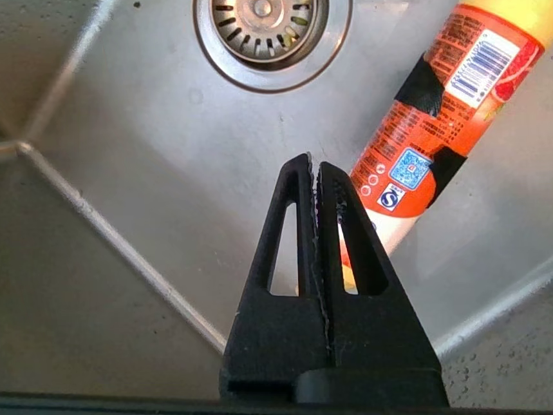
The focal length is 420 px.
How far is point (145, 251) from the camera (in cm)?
36.1
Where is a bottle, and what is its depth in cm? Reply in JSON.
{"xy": [504, 22], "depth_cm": 20.9}
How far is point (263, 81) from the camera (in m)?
0.31
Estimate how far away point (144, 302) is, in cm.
34.3
